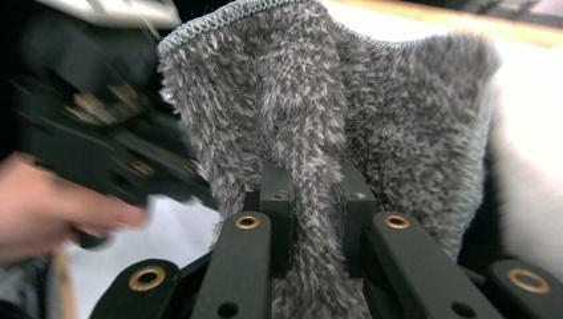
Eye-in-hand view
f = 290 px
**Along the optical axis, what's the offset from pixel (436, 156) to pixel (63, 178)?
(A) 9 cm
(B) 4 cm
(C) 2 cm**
B

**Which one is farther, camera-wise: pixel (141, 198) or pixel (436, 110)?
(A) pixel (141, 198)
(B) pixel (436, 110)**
A

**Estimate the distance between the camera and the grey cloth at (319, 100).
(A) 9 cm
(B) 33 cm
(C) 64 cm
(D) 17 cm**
A

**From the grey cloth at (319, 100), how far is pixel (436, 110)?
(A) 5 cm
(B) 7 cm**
A

